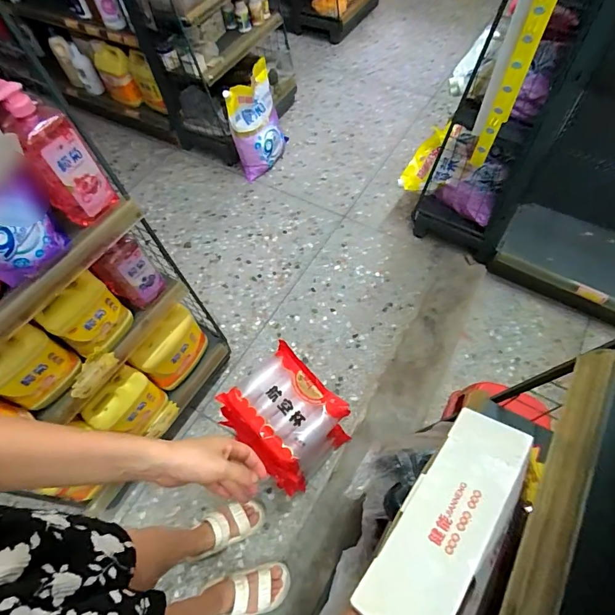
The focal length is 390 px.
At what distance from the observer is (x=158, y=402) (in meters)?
1.17

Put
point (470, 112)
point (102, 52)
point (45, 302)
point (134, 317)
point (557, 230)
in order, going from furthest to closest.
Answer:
point (102, 52) → point (557, 230) → point (470, 112) → point (134, 317) → point (45, 302)

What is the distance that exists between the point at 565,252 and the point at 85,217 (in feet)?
5.84

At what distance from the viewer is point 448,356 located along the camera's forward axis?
1.43 metres

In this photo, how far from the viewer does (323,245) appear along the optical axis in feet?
5.68

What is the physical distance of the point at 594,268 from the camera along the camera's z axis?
1.61 metres

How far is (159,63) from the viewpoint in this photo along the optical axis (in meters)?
1.80

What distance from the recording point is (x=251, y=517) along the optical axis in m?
1.18

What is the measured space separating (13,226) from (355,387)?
1098 mm

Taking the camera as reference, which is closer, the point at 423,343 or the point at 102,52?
the point at 423,343

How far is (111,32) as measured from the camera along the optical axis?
1786 mm

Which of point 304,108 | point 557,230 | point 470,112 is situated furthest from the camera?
point 304,108

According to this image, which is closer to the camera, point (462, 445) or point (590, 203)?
point (462, 445)

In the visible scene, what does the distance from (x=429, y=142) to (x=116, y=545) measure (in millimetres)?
1701

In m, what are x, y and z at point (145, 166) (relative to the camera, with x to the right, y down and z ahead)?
(-0.866, -0.754, 2.066)

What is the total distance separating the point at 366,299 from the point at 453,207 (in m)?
0.50

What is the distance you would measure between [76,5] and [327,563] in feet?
8.35

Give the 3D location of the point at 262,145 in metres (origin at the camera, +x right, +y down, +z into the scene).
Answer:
(-0.224, -0.803, 1.916)

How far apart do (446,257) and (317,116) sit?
3.995 ft

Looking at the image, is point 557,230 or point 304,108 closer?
point 557,230

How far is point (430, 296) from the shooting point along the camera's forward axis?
155.6 cm

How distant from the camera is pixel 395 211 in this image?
183.7cm

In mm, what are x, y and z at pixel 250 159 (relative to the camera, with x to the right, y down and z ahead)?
(-287, -746, 1951)
